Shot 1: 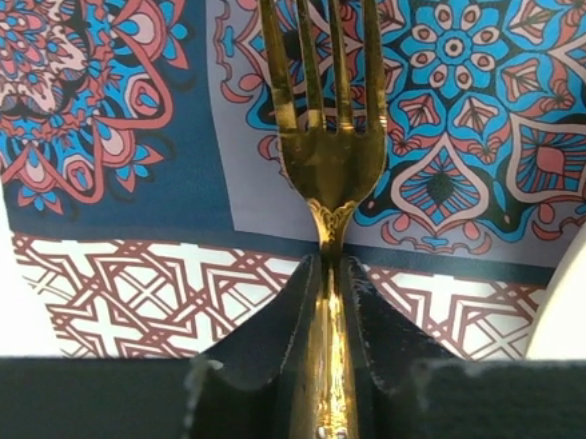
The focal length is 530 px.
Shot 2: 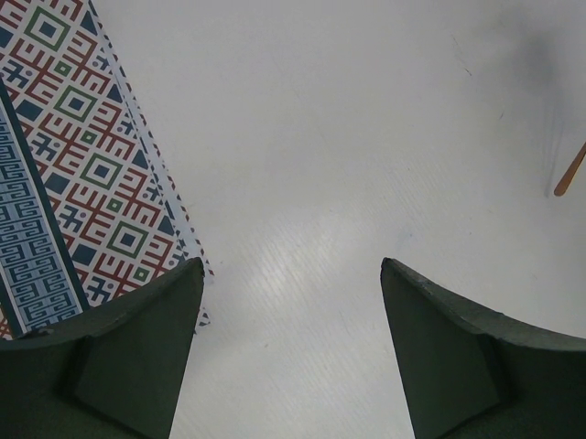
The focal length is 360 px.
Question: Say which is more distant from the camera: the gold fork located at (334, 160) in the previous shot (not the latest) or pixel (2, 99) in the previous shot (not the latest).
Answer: pixel (2, 99) in the previous shot (not the latest)

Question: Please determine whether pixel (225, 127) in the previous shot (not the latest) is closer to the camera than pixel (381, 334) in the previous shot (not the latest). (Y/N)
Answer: N

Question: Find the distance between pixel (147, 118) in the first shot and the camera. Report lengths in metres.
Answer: 0.142 metres

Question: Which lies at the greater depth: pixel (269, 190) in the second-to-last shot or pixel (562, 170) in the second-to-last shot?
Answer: pixel (269, 190) in the second-to-last shot

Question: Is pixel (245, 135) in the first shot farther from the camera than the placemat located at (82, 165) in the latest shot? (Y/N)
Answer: N

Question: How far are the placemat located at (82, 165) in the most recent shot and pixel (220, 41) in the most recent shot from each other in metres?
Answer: 0.175 metres

